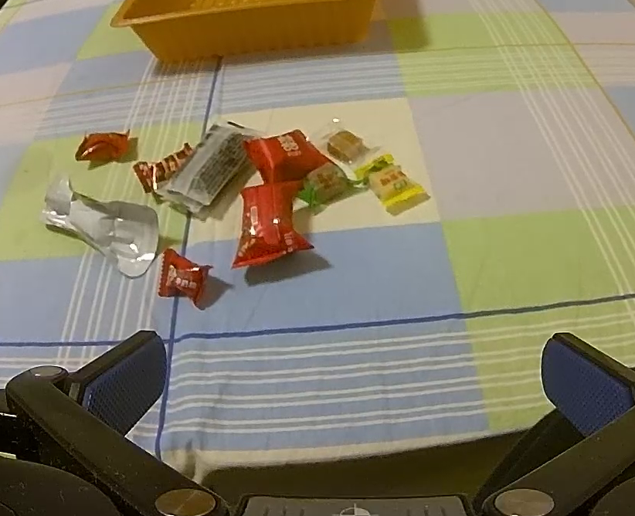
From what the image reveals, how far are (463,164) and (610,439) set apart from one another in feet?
1.179

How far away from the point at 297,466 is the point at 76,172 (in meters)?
0.316

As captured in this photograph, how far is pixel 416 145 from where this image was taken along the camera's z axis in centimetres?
42.8

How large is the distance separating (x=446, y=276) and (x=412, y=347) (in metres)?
0.055

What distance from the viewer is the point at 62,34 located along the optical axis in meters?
0.648

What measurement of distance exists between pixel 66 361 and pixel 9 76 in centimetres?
43.0

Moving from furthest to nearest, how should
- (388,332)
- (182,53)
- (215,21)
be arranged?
(182,53), (215,21), (388,332)

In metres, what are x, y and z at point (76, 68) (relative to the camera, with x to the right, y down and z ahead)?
(-0.273, -0.205, 0.582)

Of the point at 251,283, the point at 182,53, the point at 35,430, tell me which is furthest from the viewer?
the point at 182,53

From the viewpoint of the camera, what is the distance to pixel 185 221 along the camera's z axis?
41.0 cm

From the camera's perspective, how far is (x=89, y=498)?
0.194ft

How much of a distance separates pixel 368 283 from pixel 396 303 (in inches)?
0.88

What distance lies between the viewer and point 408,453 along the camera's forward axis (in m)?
0.280

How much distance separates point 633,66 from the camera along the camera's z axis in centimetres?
46.7

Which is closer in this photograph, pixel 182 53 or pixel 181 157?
pixel 181 157

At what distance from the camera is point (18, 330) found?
14.04 inches

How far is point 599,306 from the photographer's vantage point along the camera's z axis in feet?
1.033

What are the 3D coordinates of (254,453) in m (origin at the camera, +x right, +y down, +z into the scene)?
(-0.033, 0.102, 0.288)

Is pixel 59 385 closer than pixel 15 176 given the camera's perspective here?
Yes

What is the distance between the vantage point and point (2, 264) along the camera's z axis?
398 mm

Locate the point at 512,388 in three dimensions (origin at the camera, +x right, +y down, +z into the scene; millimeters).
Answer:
(103, 71, 292)

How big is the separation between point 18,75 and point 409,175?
0.482 meters
